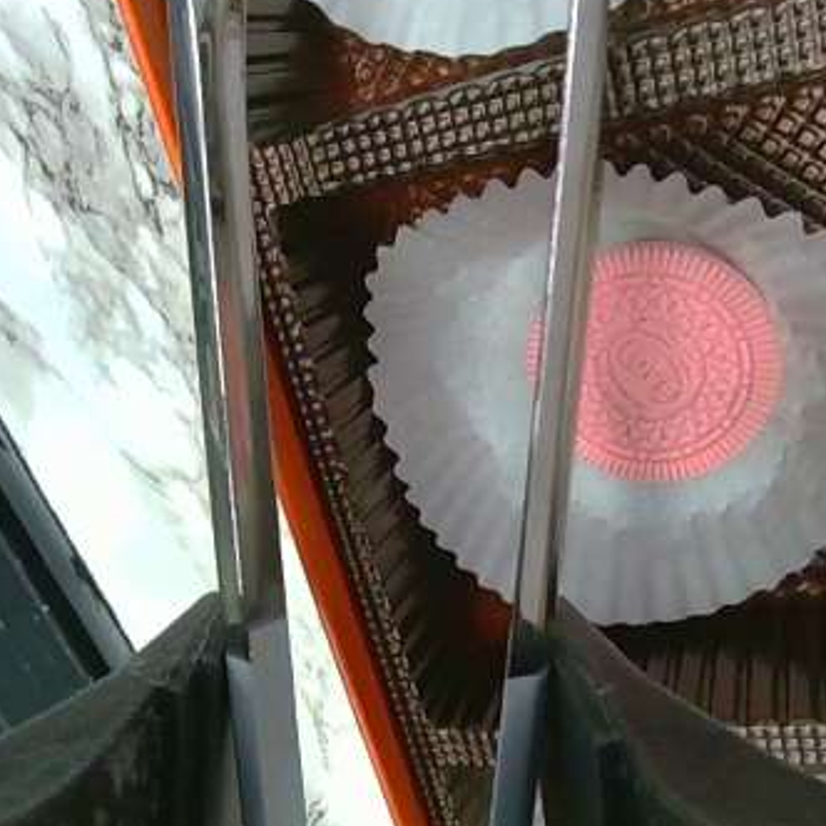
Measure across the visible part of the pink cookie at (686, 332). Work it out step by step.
True size ≈ 4.3 cm
Endpoints: (672, 482), (695, 247)
Size in pixels = √((695 − 672)² + (482 − 247)²) = 236 px
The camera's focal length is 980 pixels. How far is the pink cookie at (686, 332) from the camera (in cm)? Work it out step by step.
Depth = focal length × true size / size in pixels = 980 × 4.3 / 236 = 17.9 cm
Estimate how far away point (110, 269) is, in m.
0.218
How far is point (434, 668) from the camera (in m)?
0.182
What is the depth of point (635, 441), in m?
0.180
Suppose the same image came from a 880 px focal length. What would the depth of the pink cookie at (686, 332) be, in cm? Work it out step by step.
Depth = focal length × true size / size in pixels = 880 × 4.3 / 236 = 16.0 cm
